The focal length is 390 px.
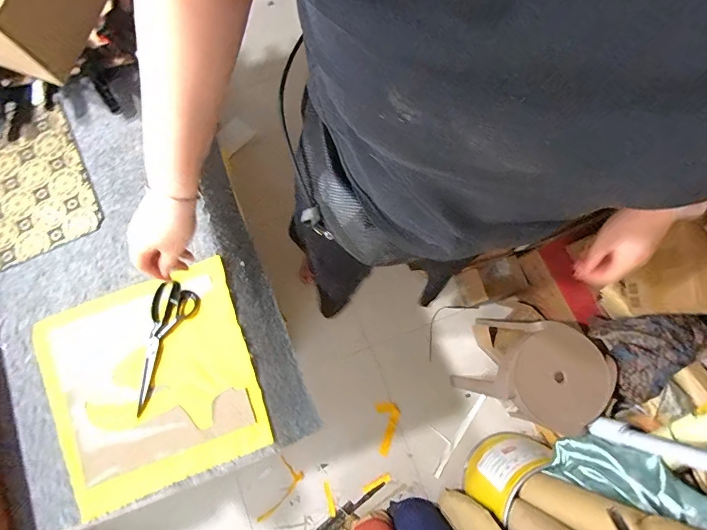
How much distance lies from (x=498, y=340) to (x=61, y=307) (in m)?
1.244

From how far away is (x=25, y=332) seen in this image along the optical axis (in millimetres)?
730

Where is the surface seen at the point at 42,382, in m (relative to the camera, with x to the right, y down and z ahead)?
(-0.575, 0.217, 0.714)

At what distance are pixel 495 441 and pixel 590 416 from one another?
1.402 ft

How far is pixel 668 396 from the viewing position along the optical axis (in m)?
0.926

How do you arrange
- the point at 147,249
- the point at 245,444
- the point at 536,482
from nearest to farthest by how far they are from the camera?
the point at 147,249 → the point at 245,444 → the point at 536,482

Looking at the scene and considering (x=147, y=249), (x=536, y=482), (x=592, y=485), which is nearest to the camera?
(x=147, y=249)

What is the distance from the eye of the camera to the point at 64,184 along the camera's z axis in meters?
0.783

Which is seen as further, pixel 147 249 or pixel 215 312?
pixel 215 312

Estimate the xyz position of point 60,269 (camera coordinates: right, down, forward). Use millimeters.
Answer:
(-574, 8, 756)

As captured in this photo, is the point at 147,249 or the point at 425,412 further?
the point at 425,412

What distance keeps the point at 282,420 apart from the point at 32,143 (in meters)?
0.762

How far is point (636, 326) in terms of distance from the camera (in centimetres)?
101.7

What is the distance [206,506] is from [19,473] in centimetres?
86.6

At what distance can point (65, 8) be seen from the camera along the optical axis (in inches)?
28.53

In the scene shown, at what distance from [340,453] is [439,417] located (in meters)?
0.386

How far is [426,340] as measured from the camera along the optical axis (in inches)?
58.47

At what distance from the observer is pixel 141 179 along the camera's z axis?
2.571ft

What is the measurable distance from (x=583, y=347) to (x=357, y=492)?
0.895 metres

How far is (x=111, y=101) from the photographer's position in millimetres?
797

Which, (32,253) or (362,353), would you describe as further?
(362,353)

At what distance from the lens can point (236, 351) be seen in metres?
0.727

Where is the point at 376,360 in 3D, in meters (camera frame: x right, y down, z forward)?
(0.085, 0.356, 1.440)
